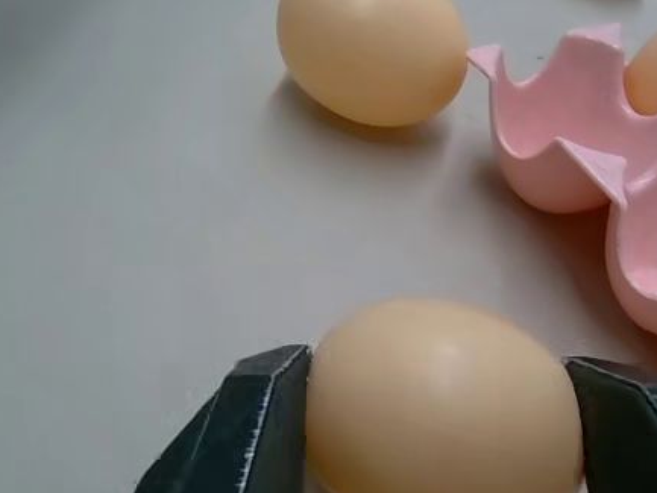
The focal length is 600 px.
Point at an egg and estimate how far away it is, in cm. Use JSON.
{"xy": [445, 433], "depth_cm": 8.1}
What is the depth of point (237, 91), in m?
0.156
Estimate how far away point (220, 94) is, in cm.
15.4
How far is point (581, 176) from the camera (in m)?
0.132
